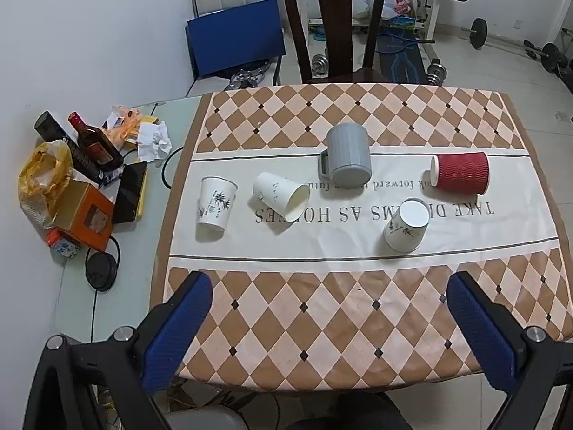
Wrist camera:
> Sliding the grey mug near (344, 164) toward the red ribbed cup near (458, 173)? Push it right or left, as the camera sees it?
Right.
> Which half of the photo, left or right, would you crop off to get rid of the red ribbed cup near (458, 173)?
Right.
